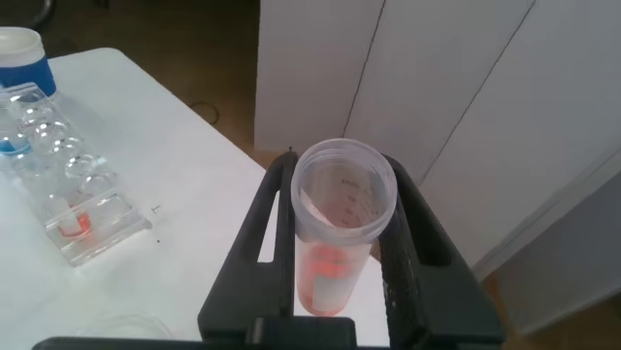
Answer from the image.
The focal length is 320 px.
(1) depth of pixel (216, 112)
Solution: 68.4in
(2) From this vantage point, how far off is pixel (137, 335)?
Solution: 11.7in
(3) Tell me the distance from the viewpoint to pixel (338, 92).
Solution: 49.9in
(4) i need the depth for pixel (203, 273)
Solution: 13.6in
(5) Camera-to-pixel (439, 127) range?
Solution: 42.3in
